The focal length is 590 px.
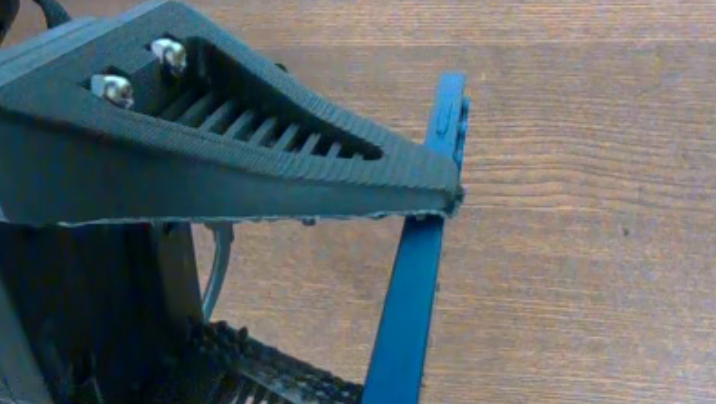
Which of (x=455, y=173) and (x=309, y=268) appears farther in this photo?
(x=309, y=268)

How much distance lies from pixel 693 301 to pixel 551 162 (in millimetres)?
109

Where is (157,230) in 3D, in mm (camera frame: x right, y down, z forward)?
(-53, 8, 158)

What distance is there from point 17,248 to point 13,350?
0.071 feet

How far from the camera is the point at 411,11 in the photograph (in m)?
0.399

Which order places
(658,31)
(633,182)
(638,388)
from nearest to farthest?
(638,388)
(633,182)
(658,31)

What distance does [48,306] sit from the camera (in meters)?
0.117

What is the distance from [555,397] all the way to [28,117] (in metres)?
0.296

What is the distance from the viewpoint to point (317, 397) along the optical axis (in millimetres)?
172

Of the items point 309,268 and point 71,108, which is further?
point 309,268

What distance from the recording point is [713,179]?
326 mm

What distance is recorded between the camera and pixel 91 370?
14.1cm

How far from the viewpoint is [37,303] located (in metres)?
0.114

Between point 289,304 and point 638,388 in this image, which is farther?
point 289,304

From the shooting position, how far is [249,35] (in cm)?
42.1

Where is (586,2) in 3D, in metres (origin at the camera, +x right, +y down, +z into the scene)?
(0.145, -0.126, 0.374)

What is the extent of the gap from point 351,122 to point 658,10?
1.062 feet

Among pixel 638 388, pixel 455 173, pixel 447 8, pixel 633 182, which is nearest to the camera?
pixel 455 173

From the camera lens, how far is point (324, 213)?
0.106 metres

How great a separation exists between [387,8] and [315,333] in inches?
8.67

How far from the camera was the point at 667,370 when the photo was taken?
0.302 metres

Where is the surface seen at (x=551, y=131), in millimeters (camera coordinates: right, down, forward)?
(117, -42, 355)

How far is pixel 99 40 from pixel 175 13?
0.88 inches
